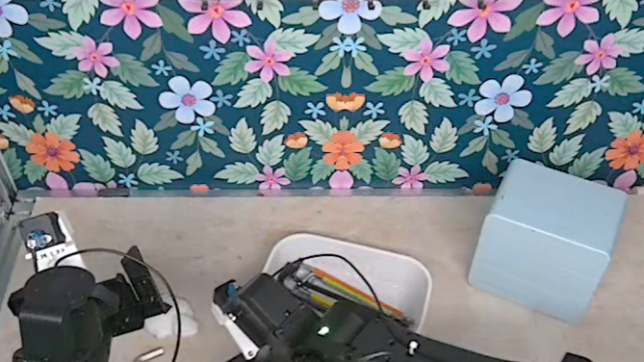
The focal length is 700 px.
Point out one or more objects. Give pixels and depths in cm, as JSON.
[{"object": "pale blue stacked box", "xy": [551, 241], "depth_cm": 94.9}]
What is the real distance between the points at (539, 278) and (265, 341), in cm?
43.4
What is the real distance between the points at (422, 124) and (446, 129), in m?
0.044
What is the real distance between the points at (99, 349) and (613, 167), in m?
0.969
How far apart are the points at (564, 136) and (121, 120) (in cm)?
73.4
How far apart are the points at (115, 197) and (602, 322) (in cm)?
83.0
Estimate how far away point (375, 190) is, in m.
1.257
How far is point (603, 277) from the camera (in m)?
0.961
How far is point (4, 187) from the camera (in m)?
1.235
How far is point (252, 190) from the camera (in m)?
1.263
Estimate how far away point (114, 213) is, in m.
1.215
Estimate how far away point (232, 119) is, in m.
1.155
